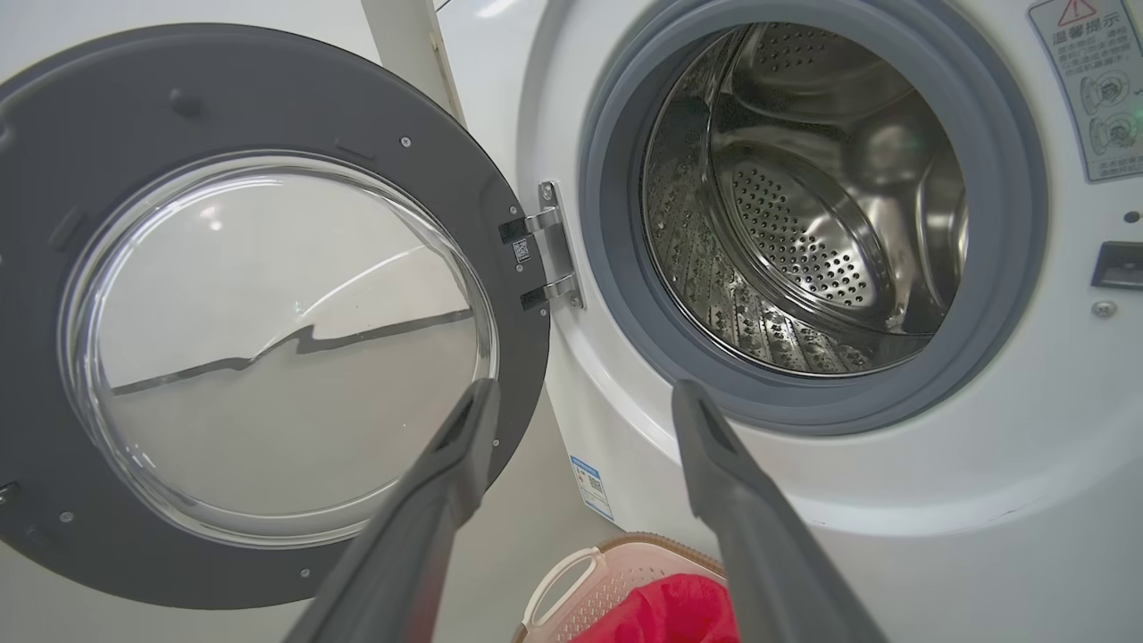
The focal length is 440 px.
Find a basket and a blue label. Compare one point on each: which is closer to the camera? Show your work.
Basket: pixel (579, 589), depth ≈ 43.9 cm
Blue label: pixel (591, 486), depth ≈ 61.6 cm
Comparison: 43.9 < 61.6
Closer: basket
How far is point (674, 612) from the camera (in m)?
0.392
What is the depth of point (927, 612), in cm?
30.0
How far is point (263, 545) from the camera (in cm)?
35.3
